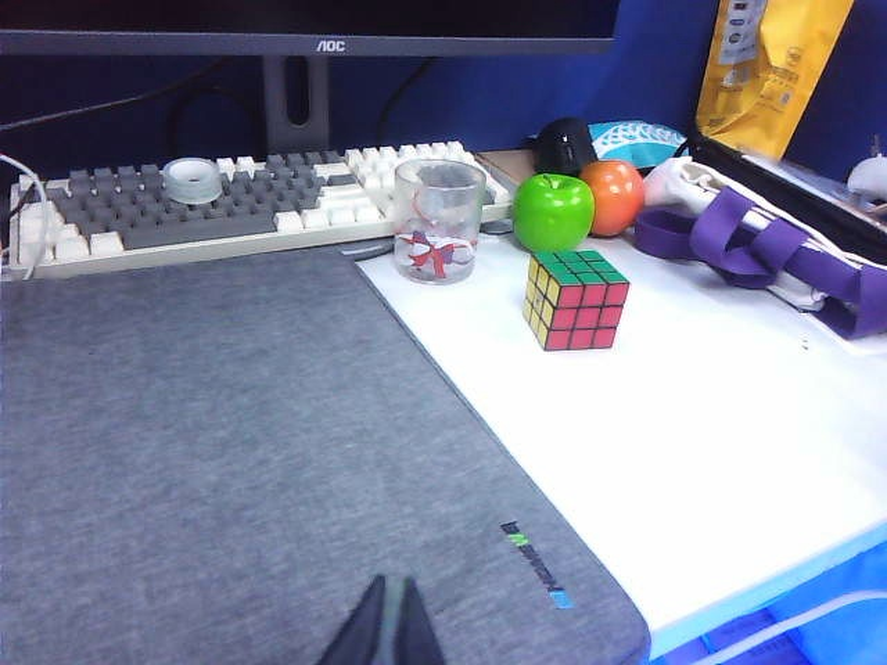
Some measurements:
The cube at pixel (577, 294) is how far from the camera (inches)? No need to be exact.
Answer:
I'd estimate 18 inches.
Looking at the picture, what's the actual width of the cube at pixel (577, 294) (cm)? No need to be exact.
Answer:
Probably around 8 centimeters.
